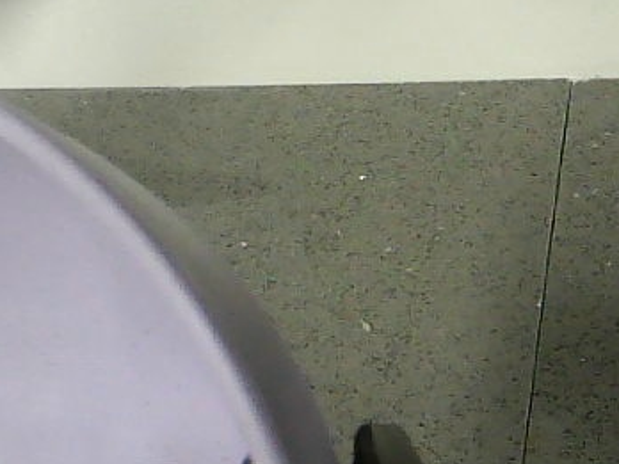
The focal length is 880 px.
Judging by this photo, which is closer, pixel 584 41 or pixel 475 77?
pixel 584 41

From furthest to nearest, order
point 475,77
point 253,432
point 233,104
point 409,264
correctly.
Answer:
1. point 233,104
2. point 475,77
3. point 409,264
4. point 253,432

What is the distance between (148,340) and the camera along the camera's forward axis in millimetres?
136

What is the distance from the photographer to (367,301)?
0.472 metres

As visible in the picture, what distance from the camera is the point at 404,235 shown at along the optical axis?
0.493 metres

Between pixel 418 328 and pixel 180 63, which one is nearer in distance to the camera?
pixel 418 328

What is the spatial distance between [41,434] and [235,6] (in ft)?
1.467

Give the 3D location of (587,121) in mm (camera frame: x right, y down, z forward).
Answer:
(160, -63, 508)

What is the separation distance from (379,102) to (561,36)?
0.386 feet

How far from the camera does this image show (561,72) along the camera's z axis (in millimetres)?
531

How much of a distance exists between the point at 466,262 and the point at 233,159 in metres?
0.177

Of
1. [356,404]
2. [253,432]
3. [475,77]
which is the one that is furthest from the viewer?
[475,77]

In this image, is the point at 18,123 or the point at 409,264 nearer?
the point at 18,123

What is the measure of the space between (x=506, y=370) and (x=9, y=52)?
1.419 feet

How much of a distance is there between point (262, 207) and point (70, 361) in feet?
1.292

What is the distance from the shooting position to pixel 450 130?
0.534 metres

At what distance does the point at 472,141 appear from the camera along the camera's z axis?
1.716 feet

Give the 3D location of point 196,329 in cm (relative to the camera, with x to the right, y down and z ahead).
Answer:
(-1.1, 0.9, 8.5)

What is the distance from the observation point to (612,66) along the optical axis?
20.35 inches

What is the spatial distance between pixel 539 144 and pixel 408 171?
0.252 ft

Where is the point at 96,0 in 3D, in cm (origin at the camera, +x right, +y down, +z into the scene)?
(-13.8, -15.1, 59.1)

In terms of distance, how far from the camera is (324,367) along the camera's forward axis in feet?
1.489

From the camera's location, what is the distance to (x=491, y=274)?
461 mm
